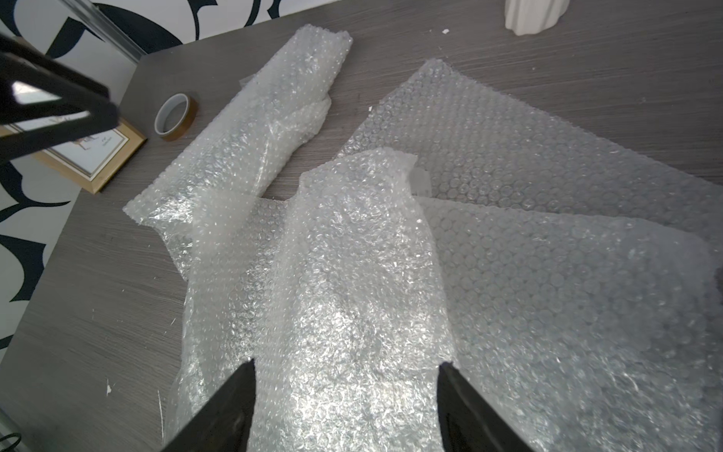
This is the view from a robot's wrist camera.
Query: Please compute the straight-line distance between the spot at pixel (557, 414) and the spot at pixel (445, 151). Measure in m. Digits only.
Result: 0.218
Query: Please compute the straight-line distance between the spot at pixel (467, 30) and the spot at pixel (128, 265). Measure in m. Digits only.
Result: 0.586
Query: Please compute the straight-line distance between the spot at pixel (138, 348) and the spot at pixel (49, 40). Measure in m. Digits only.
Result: 0.633
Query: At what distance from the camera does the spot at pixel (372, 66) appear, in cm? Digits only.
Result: 35.3
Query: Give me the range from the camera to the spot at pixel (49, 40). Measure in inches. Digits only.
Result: 19.8
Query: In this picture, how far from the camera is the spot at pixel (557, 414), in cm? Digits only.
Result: 18.5
